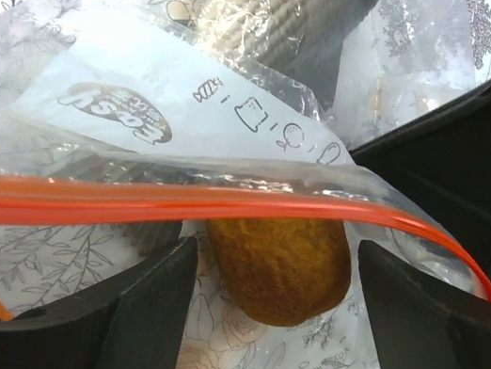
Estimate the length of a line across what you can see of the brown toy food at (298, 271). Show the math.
Physical span ≈ 4.9 cm
Opposite edges: (220, 273), (350, 270)
Span in pixels = √((350 - 220)² + (273 - 270)²) = 130 px
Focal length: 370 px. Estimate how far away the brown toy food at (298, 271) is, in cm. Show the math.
Depth = focal length × physical span / span in pixels = 370 × 4.9 / 130 = 13.9 cm
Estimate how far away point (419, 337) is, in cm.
8.5
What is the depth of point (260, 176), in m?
0.110
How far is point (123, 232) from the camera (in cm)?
13.7
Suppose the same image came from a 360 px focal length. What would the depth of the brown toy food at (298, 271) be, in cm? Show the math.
Depth = focal length × physical span / span in pixels = 360 × 4.9 / 130 = 13.6 cm
